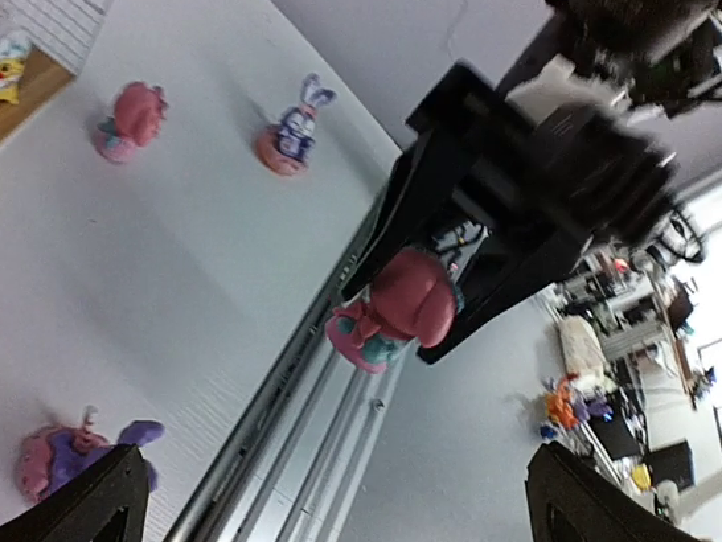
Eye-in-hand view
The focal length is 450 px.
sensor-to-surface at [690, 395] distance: 2057 millimetres.
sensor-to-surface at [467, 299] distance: 204 millimetres.
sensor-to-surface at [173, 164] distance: 349 millimetres.
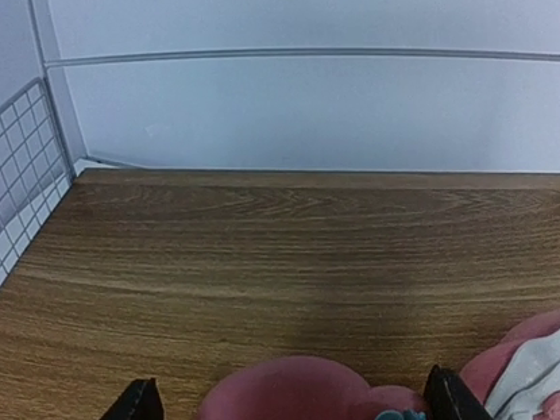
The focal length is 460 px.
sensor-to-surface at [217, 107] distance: 234 millimetres.
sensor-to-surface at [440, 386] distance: 83 millimetres.
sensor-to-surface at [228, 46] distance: 212 millimetres.
